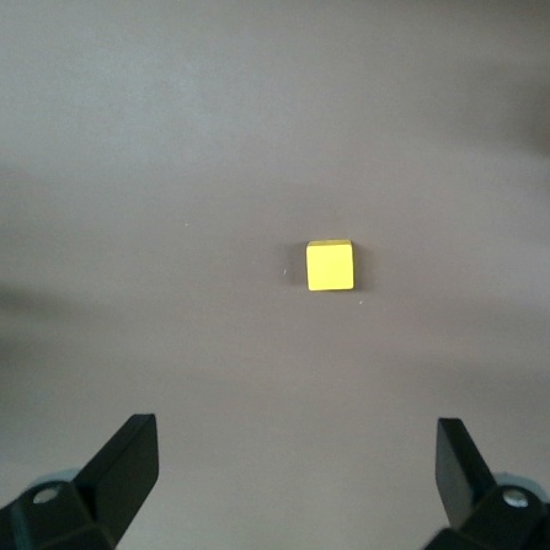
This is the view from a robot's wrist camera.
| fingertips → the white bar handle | not found |
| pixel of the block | (x=330, y=266) |
